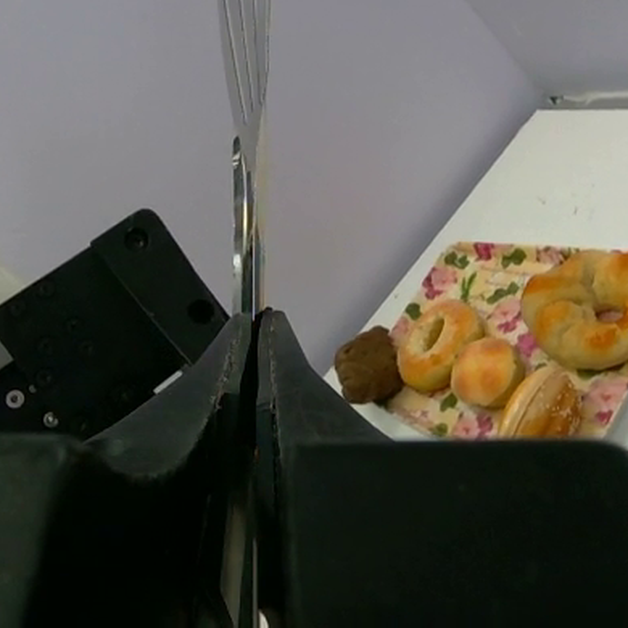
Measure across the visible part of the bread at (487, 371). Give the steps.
True size ≈ 6.0 cm
Opposite edges: (466, 401), (507, 343)
Size in pixels = √((507 - 466)² + (401 - 343)²) = 71 px
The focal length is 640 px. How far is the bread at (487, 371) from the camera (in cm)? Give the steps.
Depth = focal length × true size / size in pixels = 640 × 6.0 / 71 = 54.1 cm
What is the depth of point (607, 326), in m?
0.481
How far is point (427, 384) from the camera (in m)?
0.603
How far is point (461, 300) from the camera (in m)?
0.674
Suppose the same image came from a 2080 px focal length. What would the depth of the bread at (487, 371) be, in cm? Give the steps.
Depth = focal length × true size / size in pixels = 2080 × 6.0 / 71 = 175.8 cm
